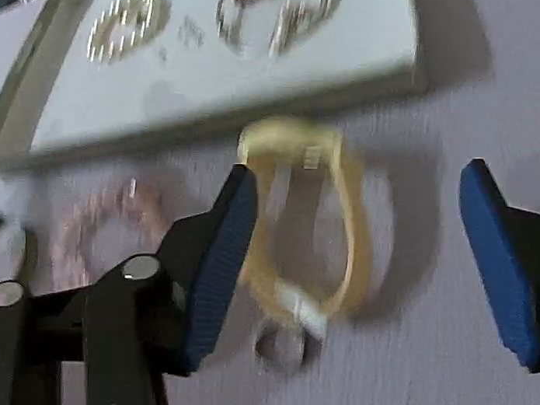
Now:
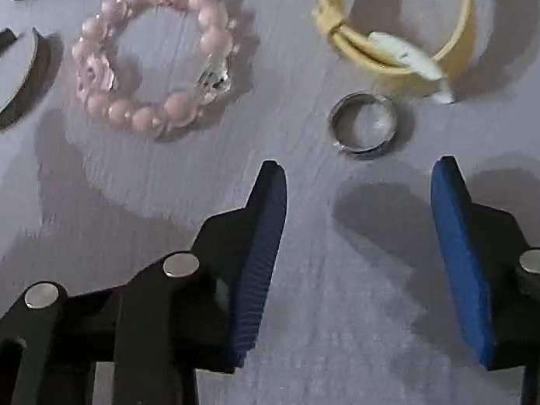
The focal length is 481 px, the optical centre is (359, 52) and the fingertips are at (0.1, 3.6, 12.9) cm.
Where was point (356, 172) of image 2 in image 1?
[276, 384]
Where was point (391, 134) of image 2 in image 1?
[302, 354]
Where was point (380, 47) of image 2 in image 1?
[282, 299]
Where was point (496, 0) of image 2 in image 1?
[398, 227]
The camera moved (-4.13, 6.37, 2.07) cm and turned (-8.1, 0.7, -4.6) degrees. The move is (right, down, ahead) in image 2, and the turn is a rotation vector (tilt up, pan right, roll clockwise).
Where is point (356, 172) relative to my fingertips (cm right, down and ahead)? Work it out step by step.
Match in image 1: (276, 384)
Lens distortion: too large to triangulate
Depth by eye ≈ 14.3 cm
Right of the camera = (x − centre x) × depth ÷ focal length = (356 − 359) × 14.3 ÷ 481 = -0.1 cm
Down from the camera = (y − centre y) × depth ÷ focal length = (172 − 52) × 14.3 ÷ 481 = 3.6 cm
Offset = (right, down, depth) − fingertips = (-0.1, 3.6, 14.3) − (0.1, 3.6, 12.9) = (-0.2, 0.0, 1.4) cm
Would the fingertips close on that exact spot? maybe
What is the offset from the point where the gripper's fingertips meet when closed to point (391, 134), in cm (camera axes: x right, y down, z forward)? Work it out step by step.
Match in image 1: (302, 354)
Lens distortion: too large to triangulate
Depth by eye ≈ 14.5 cm
Right of the camera = (x − centre x) × depth ÷ focal length = (391 − 359) × 14.5 ÷ 481 = 1.0 cm
Down from the camera = (y − centre y) × depth ÷ focal length = (134 − 52) × 14.5 ÷ 481 = 2.5 cm
Offset = (right, down, depth) − fingertips = (1.0, 2.5, 14.5) − (0.1, 3.6, 12.9) = (0.9, -1.1, 1.6) cm
Would the fingertips close on that exact spot? no
